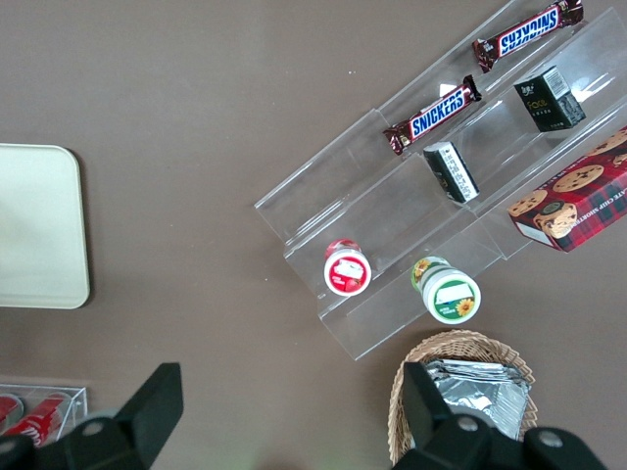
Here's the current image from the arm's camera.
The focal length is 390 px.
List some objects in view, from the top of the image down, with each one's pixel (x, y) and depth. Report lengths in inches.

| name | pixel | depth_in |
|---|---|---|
| chocolate bar | [401, 135] | 19.9 |
| chocolate bar | [453, 174] | 17.2 |
| clear plastic bin | [399, 214] | 23.7 |
| white red round container | [348, 272] | 15.9 |
| white green round container | [451, 296] | 14.6 |
| wicker basket | [466, 345] | 24.6 |
| silver foil bag | [498, 393] | 22.9 |

